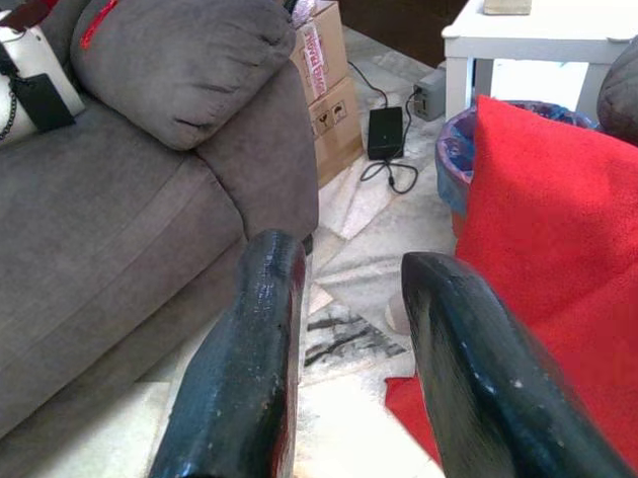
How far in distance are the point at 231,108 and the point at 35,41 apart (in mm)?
404

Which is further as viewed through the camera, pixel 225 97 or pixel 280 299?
pixel 225 97

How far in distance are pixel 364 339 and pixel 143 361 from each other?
420 mm

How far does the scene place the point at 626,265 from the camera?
33.4 cm

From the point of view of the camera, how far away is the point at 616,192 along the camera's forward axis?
1.096ft

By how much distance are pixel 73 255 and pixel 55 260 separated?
2.3cm

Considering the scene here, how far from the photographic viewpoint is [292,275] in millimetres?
82

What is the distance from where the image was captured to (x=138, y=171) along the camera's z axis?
2.065 feet

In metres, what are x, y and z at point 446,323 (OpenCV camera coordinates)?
(0.021, 0.014, 0.069)

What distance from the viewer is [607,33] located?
2.454 feet

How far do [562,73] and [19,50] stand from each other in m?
1.182

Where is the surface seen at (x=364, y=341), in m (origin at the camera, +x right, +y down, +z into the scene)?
(0.090, 0.205, 0.827)

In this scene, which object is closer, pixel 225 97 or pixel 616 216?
pixel 616 216

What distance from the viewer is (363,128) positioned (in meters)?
1.261

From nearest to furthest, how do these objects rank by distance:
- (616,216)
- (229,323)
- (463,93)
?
1. (229,323)
2. (616,216)
3. (463,93)

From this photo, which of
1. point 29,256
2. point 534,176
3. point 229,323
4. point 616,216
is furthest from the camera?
point 29,256

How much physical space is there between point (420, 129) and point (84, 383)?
1037 millimetres

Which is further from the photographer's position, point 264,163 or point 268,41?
point 264,163

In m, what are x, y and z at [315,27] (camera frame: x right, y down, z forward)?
(-0.008, -0.461, 0.899)

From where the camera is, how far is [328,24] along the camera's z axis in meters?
0.928

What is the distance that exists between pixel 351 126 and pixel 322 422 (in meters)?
0.735

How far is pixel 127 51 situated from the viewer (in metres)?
0.659

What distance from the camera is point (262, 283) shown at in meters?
0.075
